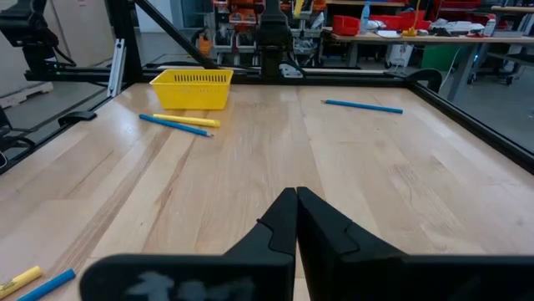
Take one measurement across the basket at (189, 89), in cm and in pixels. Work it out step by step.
Actual span ≈ 14.3 cm
Edge pixels: (154, 89), (229, 89)
Span in pixels = 229 - 154 = 75 px
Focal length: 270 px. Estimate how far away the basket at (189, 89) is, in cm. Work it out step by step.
Distance = focal length · actual span / span in pixels = 270 · 14.3 / 75 = 51.5 cm
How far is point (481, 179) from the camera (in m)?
0.362
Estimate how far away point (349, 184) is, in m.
0.347
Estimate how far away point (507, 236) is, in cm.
27.4
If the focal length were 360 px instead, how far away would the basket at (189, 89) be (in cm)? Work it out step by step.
Distance = focal length · actual span / span in pixels = 360 · 14.3 / 75 = 68.6 cm
